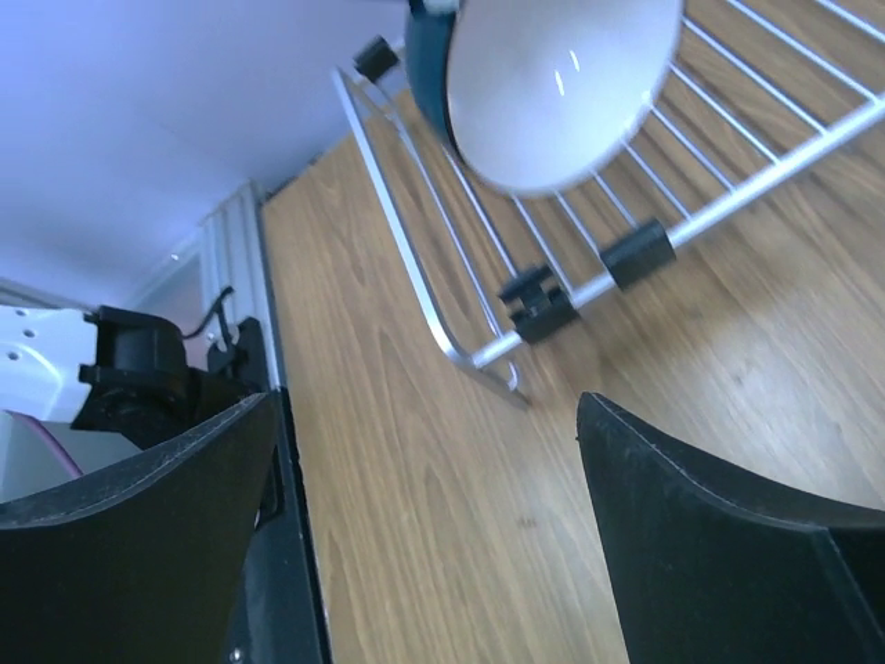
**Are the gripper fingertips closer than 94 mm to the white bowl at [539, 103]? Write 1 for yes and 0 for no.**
0

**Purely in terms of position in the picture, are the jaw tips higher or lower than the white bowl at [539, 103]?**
lower

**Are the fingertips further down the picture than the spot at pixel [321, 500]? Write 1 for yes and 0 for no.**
0

